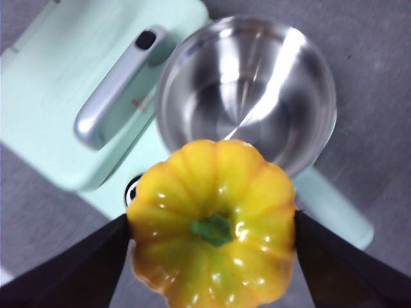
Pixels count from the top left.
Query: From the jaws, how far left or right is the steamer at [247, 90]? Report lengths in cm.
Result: That's 4.1 centimeters right.
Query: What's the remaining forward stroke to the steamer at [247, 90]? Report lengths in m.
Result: Close to 0.226 meters.
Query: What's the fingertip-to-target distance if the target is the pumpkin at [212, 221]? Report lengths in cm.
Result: roughly 1.8 centimeters
